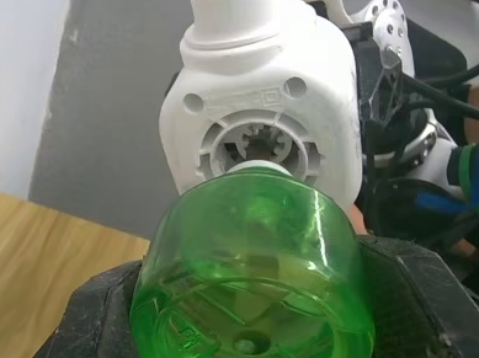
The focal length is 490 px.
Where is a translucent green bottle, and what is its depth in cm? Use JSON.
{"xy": [251, 300], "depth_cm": 8.6}
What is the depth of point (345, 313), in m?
0.084
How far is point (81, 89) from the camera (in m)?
0.684
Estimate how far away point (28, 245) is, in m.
0.497
